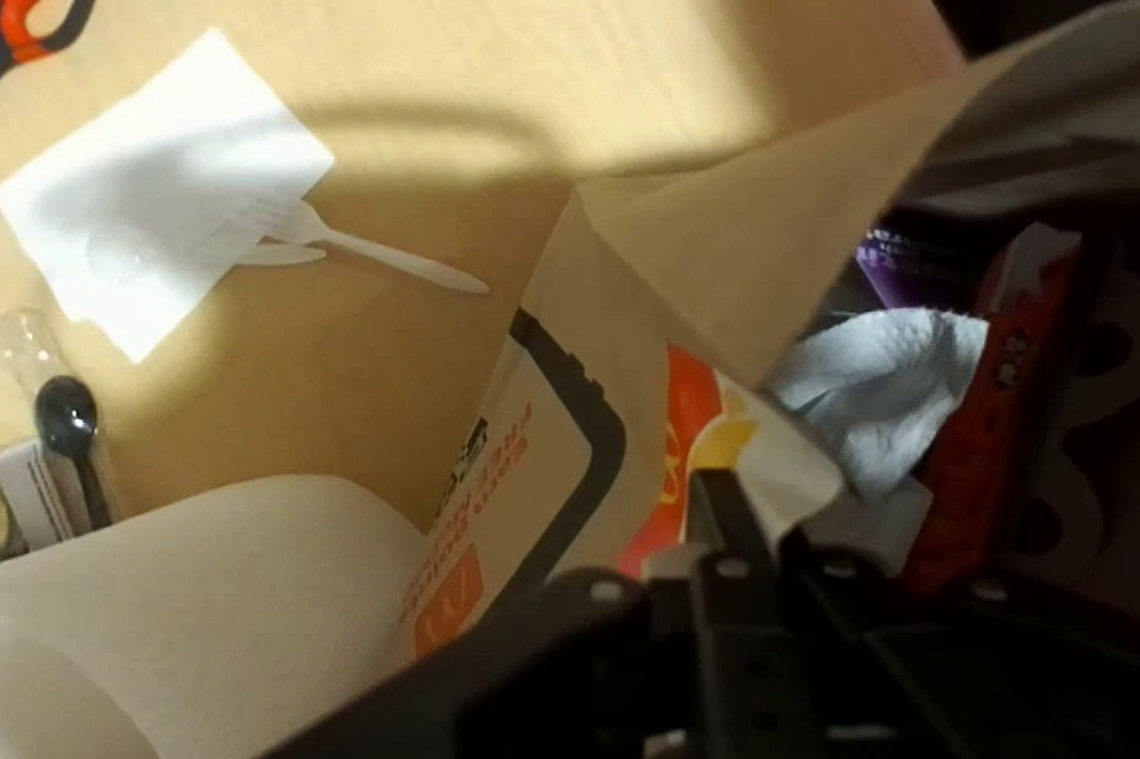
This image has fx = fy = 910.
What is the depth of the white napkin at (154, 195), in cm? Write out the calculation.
Real size ≈ 17.5 cm
Edges: (52, 290), (270, 89)
Apparent size = √((270 − 52)² + (290 − 89)²) = 297 px
Distance = focal length × real size ÷ apparent size = 910 × 17.5 ÷ 297 = 53.6 cm
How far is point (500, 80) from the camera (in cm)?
49.4
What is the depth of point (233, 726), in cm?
26.8
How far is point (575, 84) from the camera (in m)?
0.490
